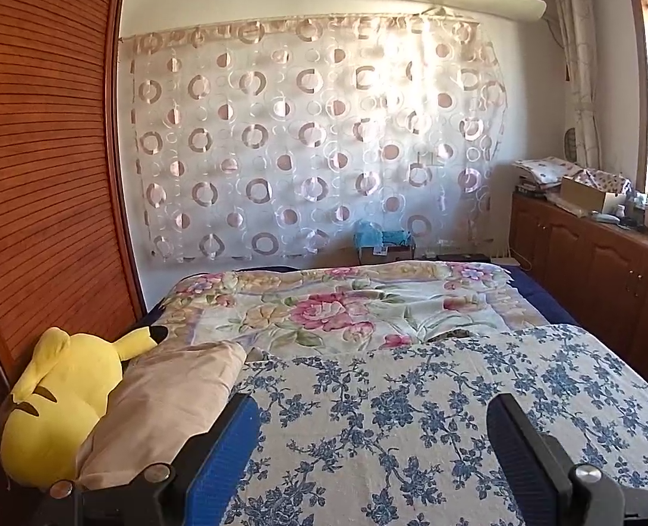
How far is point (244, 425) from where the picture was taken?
10.1cm

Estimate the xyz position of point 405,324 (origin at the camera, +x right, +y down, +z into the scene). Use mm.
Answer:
(245, 185, 1074)

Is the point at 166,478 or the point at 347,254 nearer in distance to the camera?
the point at 166,478

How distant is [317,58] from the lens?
5.995 feet

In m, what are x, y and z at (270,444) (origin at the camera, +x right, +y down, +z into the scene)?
(-0.058, 0.180, 0.336)

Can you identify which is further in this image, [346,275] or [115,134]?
[346,275]

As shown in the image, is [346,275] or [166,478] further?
[346,275]

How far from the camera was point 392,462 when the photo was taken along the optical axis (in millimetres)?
301

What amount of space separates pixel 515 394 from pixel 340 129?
1.84m

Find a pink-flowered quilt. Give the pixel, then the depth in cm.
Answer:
[334, 306], 121.7 cm

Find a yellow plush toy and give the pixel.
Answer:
[57,402]

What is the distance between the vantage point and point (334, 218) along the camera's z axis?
6.944 feet

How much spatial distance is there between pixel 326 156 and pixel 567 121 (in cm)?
157.3

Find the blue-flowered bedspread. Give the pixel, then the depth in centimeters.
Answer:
(411, 473), 28.6 centimeters

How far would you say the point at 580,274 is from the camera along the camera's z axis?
1.48 meters

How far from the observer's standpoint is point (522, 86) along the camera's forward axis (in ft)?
6.14

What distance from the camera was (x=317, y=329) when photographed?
1.08 m

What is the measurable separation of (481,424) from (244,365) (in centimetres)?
30.6

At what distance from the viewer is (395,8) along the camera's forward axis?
1732 millimetres

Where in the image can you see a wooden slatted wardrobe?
[25, 176]

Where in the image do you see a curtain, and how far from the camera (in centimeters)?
(310,140), 197.5 centimeters

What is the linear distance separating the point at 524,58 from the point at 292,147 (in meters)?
1.56

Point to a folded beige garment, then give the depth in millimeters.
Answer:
(167,408), 332 millimeters
